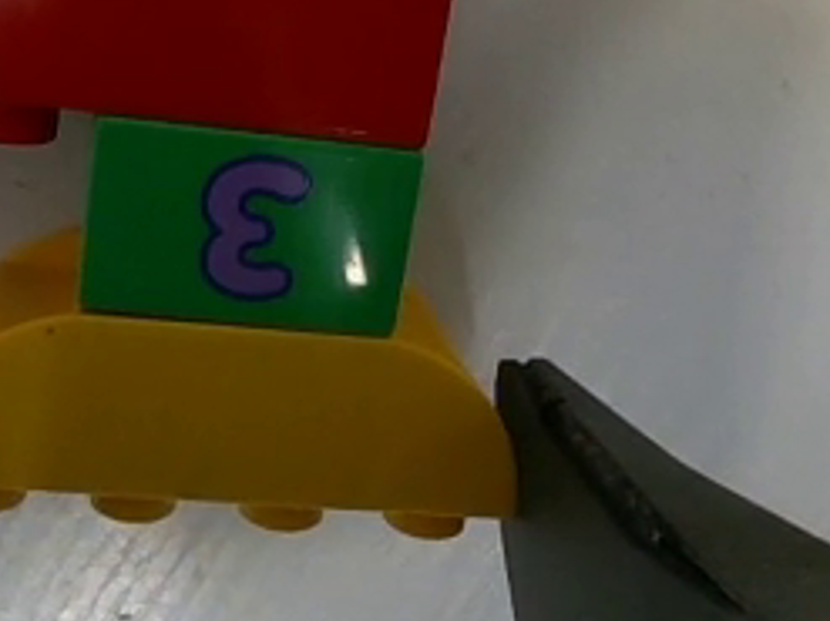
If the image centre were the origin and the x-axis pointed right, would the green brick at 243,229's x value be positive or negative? negative
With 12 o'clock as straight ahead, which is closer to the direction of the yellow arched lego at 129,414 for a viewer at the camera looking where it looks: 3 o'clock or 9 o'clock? 9 o'clock
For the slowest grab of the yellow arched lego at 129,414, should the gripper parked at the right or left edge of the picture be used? right
